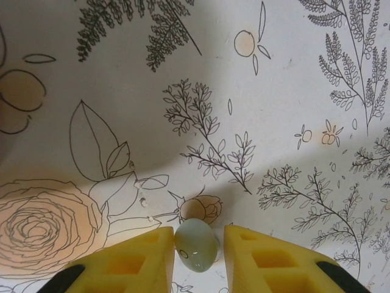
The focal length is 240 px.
**Question:** depth check: the loose bud at <195, 246> vs point <92, 20>, which is farther
Tell me briefly.
**Answer:** The loose bud at <195, 246>, by depth.

**Question:** Give an estimate of the distance between the loose bud at <195, 246> and the table at <274, 92>. (in mm) Tell me briefly.
**Answer:** About 65 mm, straight-line.

**Question:** Judging by depth only, is point <62, 120> nearer to the viewer than the table at <274, 92>? (yes/no)
**Answer:** Yes.

**Question:** Give the depth of point <148, 222> relative to the camera. (in mm) Answer in a sentence.
**Answer:** It's roughly 90 mm from the lens.

**Question:** the depth at point <195, 156> (mm)? Tell me briefly.
**Answer:** Estimated at 88 mm.

**Question:** How far into the scene is point <41, 64>, counting from the camera (mm)? Answer in a sentence.
**Answer:** It's roughly 60 mm from the lens.

**Question:** Looking at this photo, what's the depth of point <70, 122> (mm)? Tell me briefly.
**Answer:** Looks like 68 mm.

